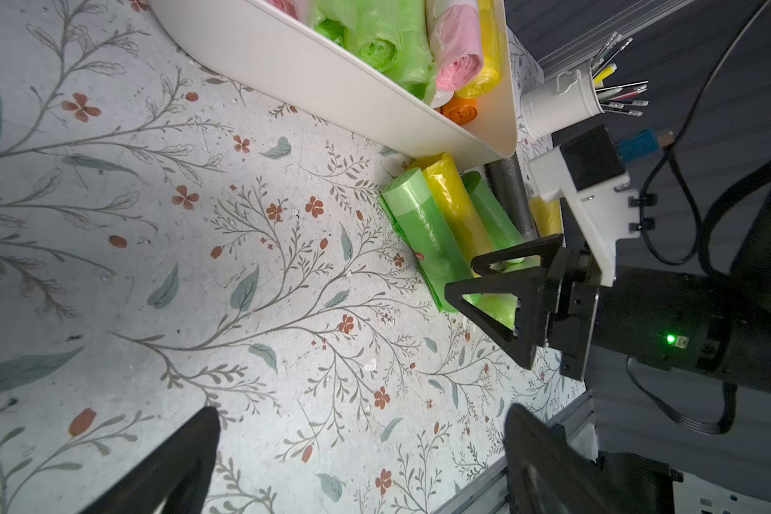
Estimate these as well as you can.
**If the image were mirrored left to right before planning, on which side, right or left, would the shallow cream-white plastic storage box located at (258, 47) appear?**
right

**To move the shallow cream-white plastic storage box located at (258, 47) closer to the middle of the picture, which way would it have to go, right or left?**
right

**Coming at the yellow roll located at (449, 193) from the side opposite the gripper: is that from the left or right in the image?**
right

